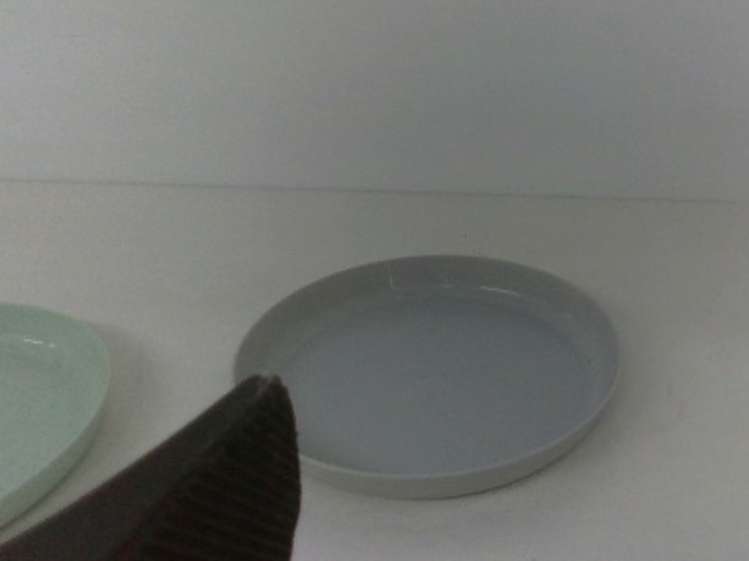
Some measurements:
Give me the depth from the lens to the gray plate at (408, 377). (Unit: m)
0.441

